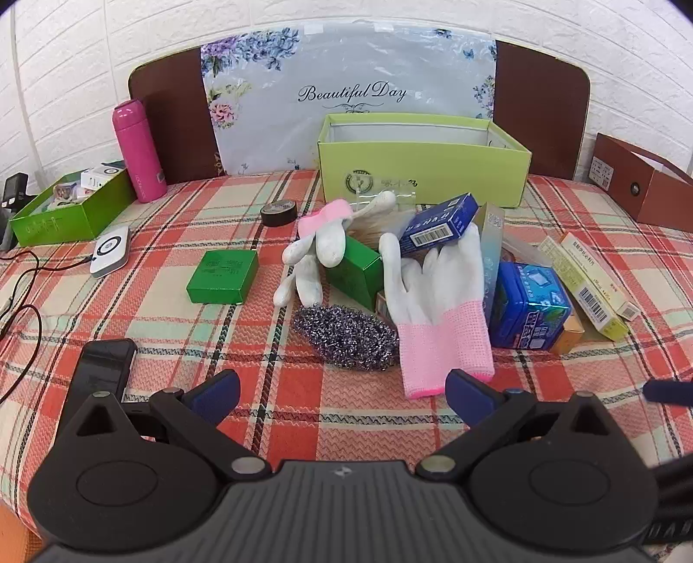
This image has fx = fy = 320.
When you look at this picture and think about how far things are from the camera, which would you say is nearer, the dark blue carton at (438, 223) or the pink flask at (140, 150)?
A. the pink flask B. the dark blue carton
B

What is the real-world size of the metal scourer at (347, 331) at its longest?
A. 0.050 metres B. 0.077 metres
B

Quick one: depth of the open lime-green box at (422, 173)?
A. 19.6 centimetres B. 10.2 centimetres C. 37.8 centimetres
C

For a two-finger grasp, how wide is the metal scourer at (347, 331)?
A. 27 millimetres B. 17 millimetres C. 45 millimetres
C

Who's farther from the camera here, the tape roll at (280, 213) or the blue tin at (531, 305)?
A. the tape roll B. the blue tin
A

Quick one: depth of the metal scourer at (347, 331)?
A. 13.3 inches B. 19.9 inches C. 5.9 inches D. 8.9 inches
D

